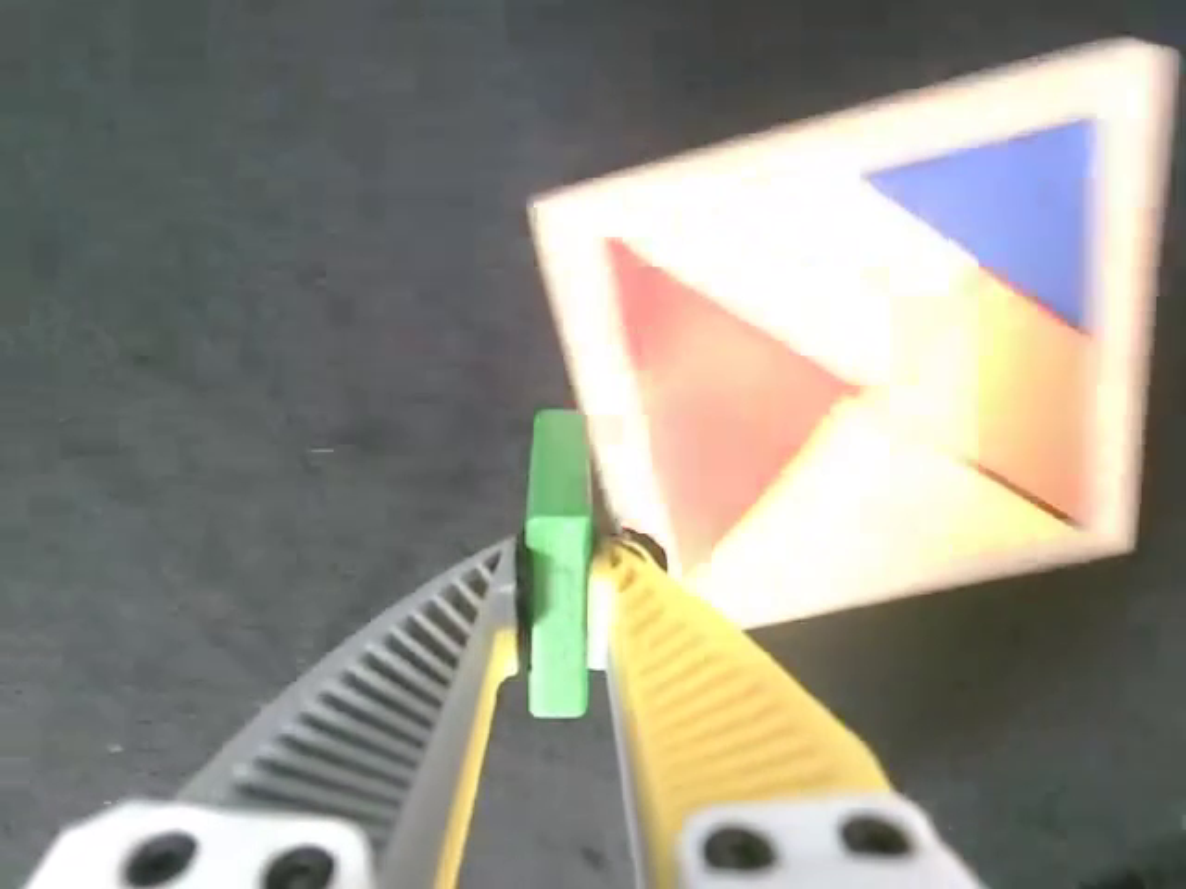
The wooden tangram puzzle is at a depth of 0.18 metres.
